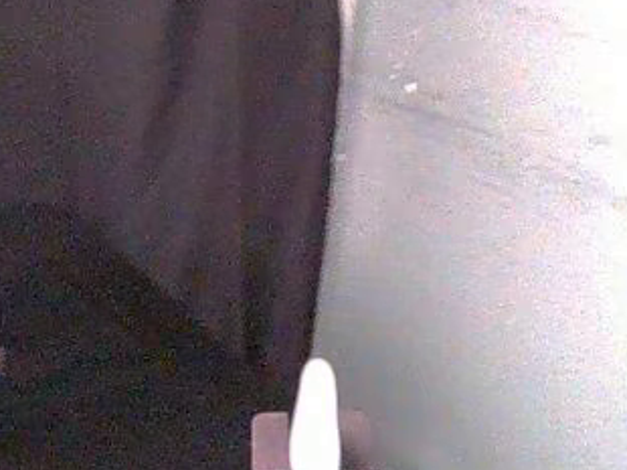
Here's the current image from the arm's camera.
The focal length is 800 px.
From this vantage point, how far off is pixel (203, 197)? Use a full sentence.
The camera is separated from pixel (203, 197) by 97.9 centimeters.
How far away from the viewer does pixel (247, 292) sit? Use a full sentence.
Relative to the camera, pixel (247, 292) sits at a depth of 104.4 centimeters.
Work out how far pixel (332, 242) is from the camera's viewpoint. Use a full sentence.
From where the picture was taken, pixel (332, 242) is about 103.1 centimeters away.
